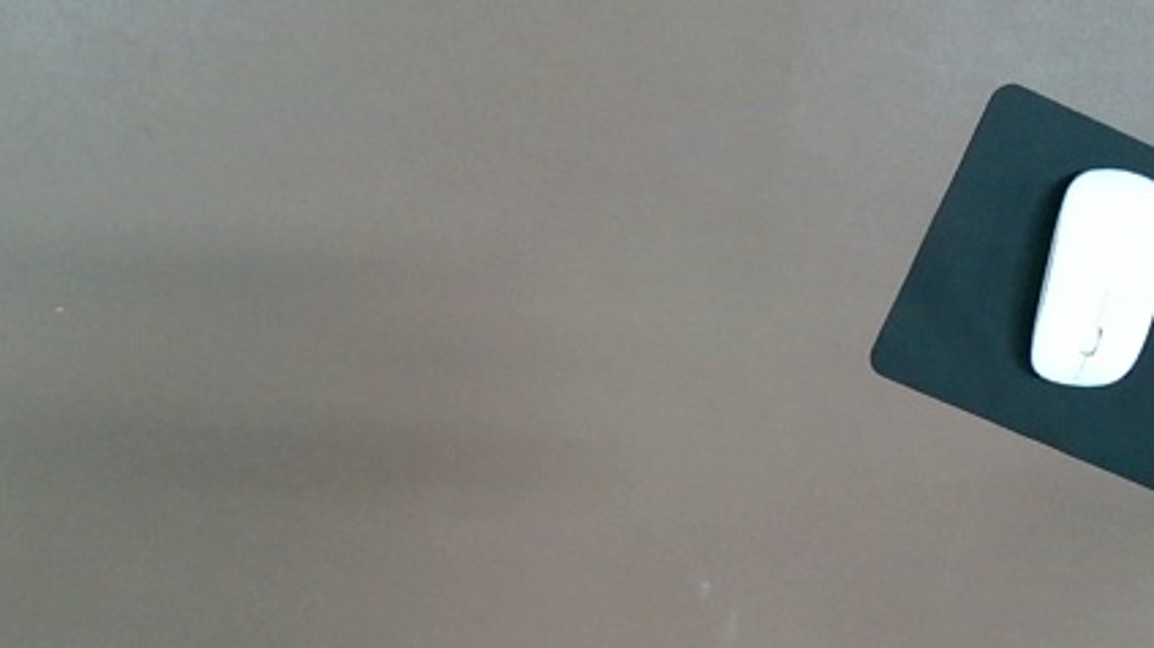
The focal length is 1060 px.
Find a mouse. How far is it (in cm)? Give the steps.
Position in the image: (1103, 276)
Opposite edges: (1080, 385), (1126, 172)
Size in the image = sqrt((1126 - 1080)^2 + (385 - 172)^2) = 218 px
Actual size: about 11.1 cm
Depth = focal length * actual size / size in the image = 1060 * 11.1 / 218 = 54.0 cm
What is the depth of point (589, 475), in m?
0.579
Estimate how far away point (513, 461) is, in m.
0.577
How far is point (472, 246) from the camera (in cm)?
54.8
